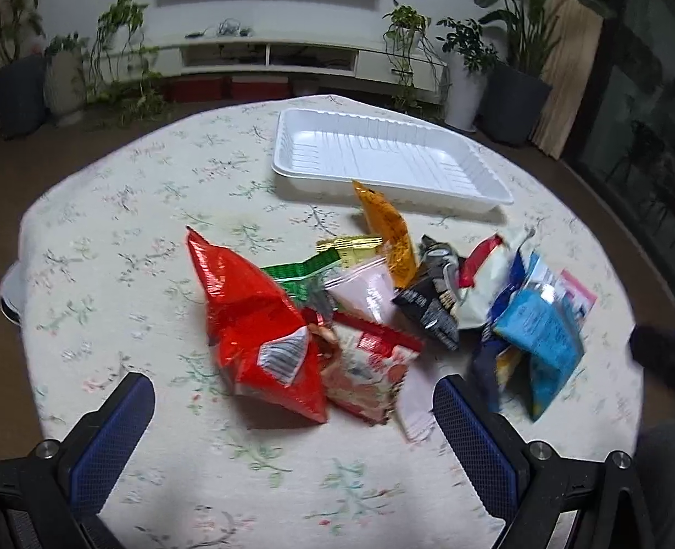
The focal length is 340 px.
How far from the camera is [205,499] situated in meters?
0.136

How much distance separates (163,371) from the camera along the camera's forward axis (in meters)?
0.182

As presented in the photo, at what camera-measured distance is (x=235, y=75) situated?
5.529 ft

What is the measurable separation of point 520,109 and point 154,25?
2.318 metres

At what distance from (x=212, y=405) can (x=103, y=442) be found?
0.120 m

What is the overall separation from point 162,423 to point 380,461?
12.5cm

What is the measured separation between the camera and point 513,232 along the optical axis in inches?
11.50

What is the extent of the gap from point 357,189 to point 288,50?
188.6 cm

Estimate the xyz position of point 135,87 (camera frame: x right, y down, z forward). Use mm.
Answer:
(-1101, -1084, 1459)

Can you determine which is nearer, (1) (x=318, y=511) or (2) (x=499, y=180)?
(1) (x=318, y=511)

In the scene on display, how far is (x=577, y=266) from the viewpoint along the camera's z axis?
34.1 centimetres

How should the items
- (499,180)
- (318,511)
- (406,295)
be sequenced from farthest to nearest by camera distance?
(499,180) > (406,295) > (318,511)

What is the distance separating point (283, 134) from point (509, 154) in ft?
6.561

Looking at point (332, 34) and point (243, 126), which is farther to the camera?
point (332, 34)

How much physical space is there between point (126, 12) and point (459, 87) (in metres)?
1.987

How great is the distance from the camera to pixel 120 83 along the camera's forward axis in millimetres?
1414

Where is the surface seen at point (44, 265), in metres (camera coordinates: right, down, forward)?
(-0.254, -0.010, 0.215)

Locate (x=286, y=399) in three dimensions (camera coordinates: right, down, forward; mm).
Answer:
(-23, 58, 148)

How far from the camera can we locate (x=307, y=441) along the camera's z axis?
0.171 metres

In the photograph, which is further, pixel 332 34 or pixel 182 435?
pixel 332 34

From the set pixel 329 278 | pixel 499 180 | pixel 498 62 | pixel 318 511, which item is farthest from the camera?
pixel 498 62

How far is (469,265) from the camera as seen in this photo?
0.248m

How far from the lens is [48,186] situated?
104.1 centimetres
